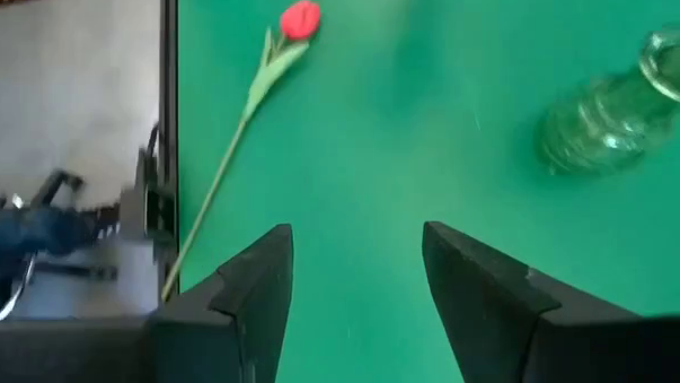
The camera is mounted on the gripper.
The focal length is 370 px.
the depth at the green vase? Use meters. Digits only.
0.249
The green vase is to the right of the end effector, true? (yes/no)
Yes
